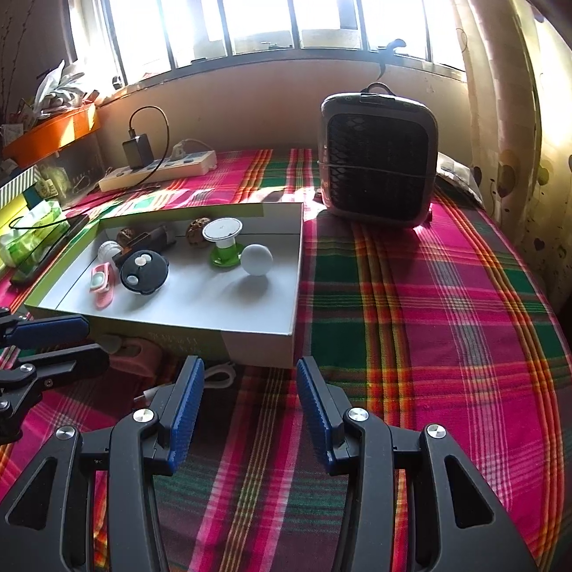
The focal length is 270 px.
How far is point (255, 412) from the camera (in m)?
0.14
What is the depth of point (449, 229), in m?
0.24
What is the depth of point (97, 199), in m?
0.47
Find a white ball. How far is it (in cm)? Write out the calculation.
Position in the image: (255, 259)
Edges: (240, 260), (272, 260)
Apparent size = 272 - 240 = 32 px
Actual size ≈ 2.6 cm
Distance = focal length · actual size / apparent size = 270 · 2.6 / 32 = 21.9 cm
